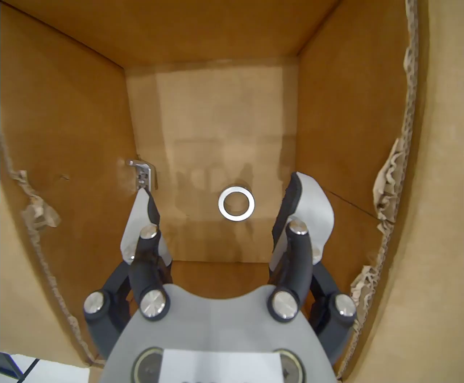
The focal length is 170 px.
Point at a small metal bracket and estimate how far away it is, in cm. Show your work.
Pixel: (145, 172)
Endpoints: (138, 160), (151, 191)
Apparent size = sqrt((151 - 138)^2 + (191 - 160)^2) = 34 px
Real size ≈ 4.5 cm
Depth = focal length * real size / apparent size = 170 * 4.5 / 34 = 22.5 cm
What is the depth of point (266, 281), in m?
0.239
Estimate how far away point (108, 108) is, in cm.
18.8
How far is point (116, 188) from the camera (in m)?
0.198
